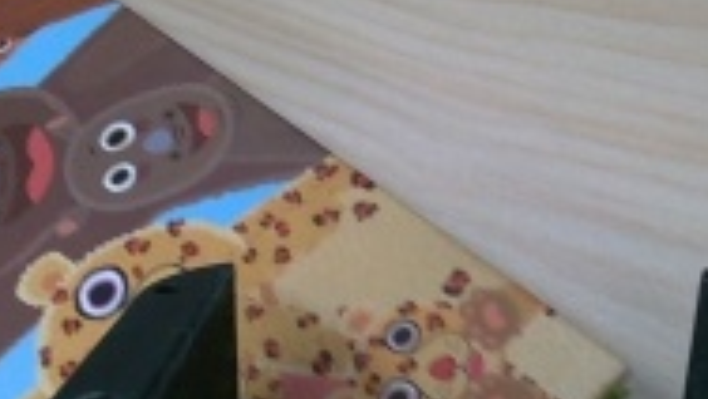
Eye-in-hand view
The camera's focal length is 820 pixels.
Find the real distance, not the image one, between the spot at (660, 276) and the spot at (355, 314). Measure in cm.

5.6

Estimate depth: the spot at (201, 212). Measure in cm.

13.5

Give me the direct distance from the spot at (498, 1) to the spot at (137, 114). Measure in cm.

8.0

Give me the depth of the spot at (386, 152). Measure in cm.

16.4

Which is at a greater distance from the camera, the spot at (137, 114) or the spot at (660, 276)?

spot at (137, 114)

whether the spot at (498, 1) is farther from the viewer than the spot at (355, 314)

yes

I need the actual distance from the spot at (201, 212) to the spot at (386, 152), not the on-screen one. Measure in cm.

4.4

